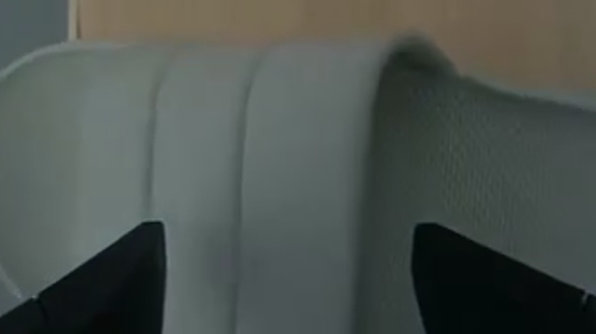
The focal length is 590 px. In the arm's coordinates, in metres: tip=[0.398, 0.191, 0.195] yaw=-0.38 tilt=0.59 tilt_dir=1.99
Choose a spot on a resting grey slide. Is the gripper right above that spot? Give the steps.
Resting grey slide: pixel (300, 147)
Where the gripper would land: (294, 253)
Gap right in the picture ≈ 0.003 m
Gap up in the picture ≈ 0.020 m
Picture right, in the arm's axes = (cos(yaw), sin(yaw)) = (cos(-0.38), sin(-0.38)) = (0.929, -0.371)
Picture up, in the arm's axes = (-sin(yaw), cos(yaw)) = (0.371, 0.929)
Move = gap right × picture right + gap up × picture up = 0.003 × (0.929, -0.371) + 0.020 × (0.371, 0.929) = (0.010, 0.017) m
Goal = tip + move = (0.398, 0.191) + (0.010, 0.017) = (0.408, 0.208) m
Length of the move = √(0.010² + 0.017²) = 0.01972 m
Lined up (within 0.02 m)? 0.01972 < 0.02, so yes
